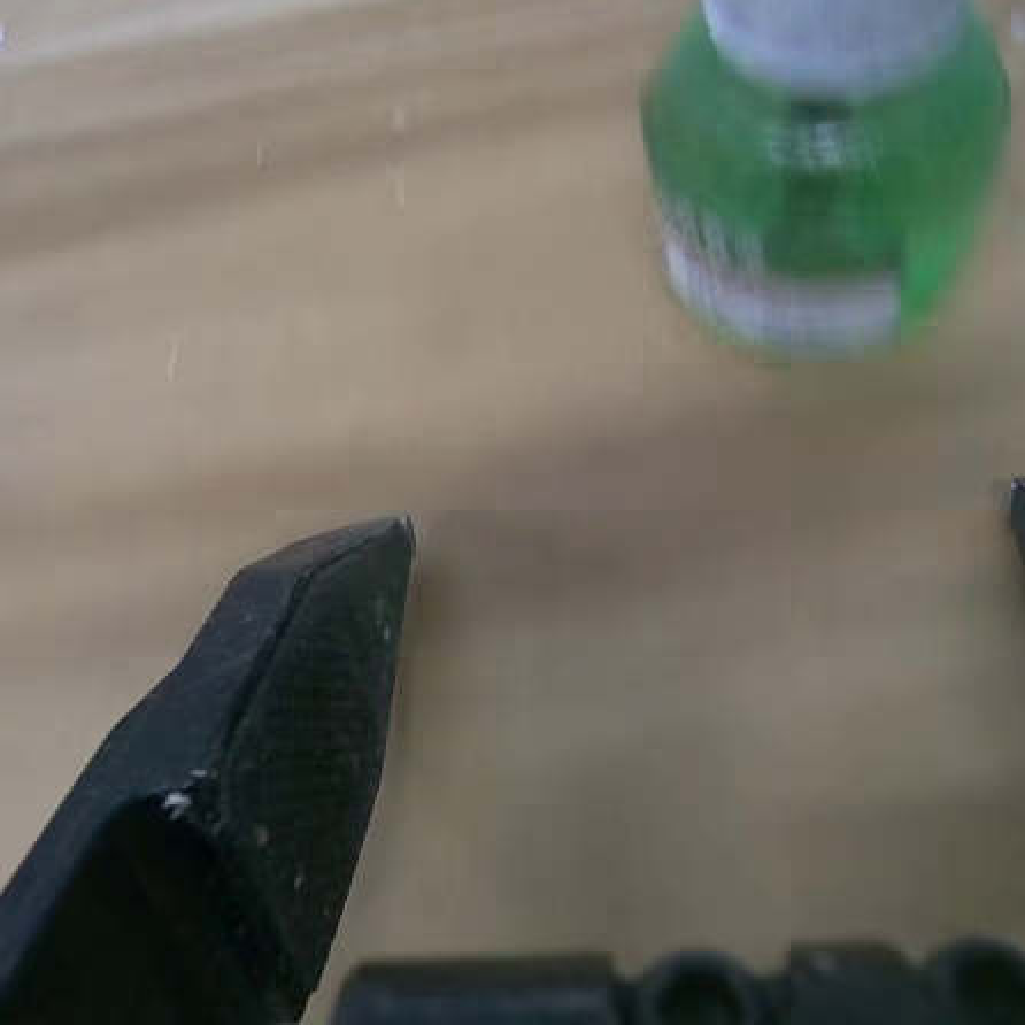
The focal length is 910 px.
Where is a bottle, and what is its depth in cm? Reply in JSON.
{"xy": [823, 106], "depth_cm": 9.3}
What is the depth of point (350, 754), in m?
0.080
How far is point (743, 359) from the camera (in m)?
0.130
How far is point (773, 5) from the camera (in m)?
0.084
